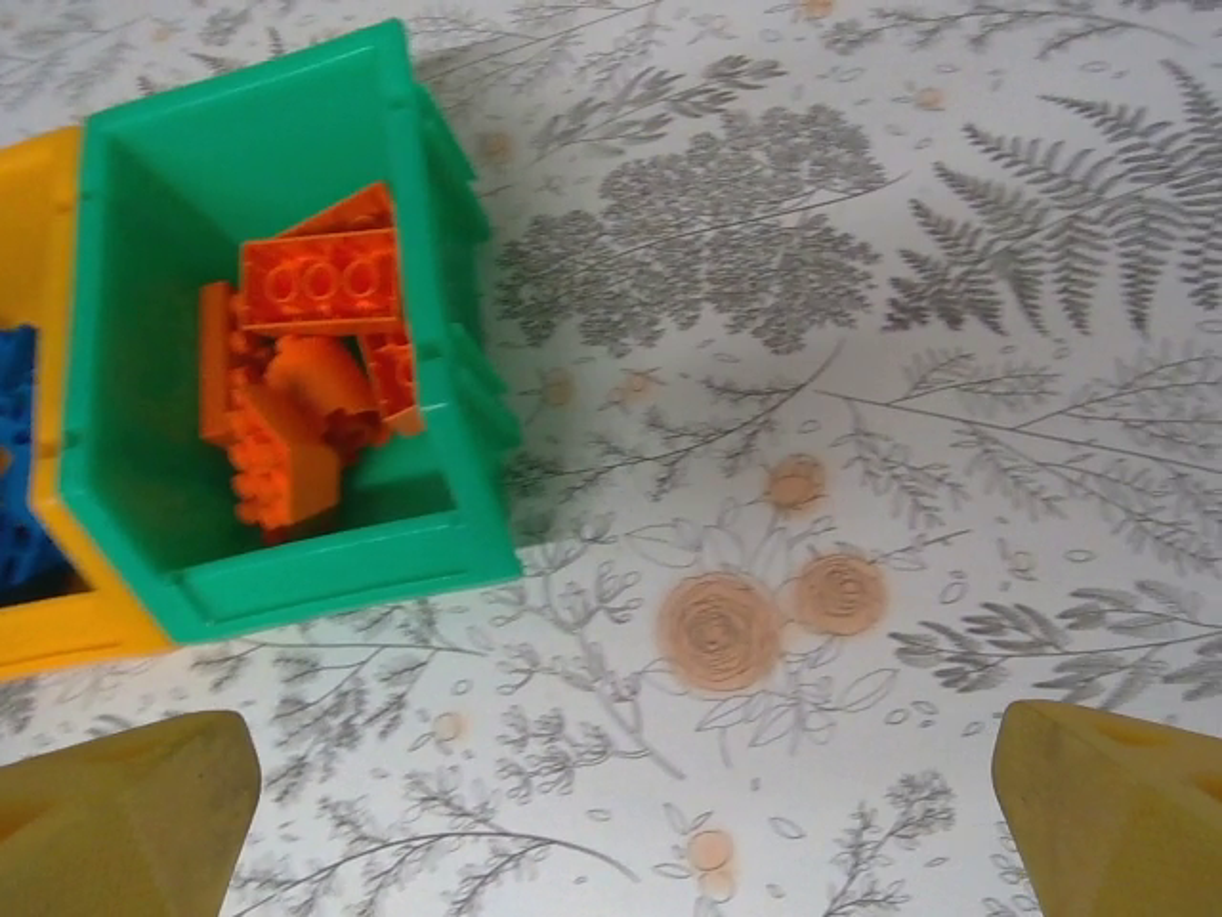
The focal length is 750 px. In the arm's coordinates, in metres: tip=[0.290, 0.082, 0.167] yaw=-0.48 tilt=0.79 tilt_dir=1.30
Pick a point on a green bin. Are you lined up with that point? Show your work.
Green bin: pixel (289, 575)
Where the gripper would land if lowered straight down: (722, 725)
Offset right in the picture ≈ -0.129 m
Offset up in the picture ≈ 0.047 m
Picture right, in the arm's axes = (cos(yaw), sin(yaw)) = (cos(-0.48), sin(-0.48)) = (0.887, -0.462)
Picture up, in the arm's axes = (-sin(yaw), cos(yaw)) = (0.462, 0.887)
Move = offset right × picture right + offset up × picture up = -0.129 × (0.887, -0.462) + 0.047 × (0.462, 0.887) = (-0.093, 0.101) m
Target = tip + move = (0.290, 0.082) + (-0.093, 0.101) = (0.197, 0.183) m
Distance to move = √((-0.093)² + 0.101²) = 0.137 m
Lined up (within 0.02 m)? 0.137 ≥ 0.02, so no
